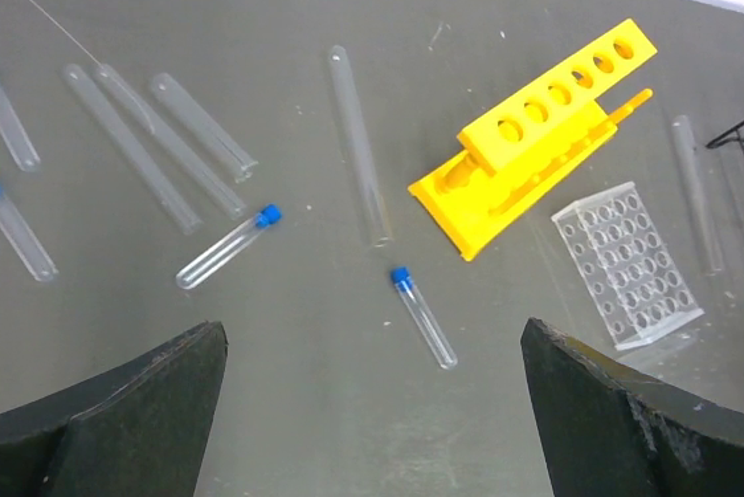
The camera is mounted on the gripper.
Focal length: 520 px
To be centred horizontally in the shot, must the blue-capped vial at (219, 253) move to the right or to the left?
Right
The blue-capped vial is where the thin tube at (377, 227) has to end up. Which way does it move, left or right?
Left
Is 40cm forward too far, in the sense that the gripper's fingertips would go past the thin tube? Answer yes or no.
Yes
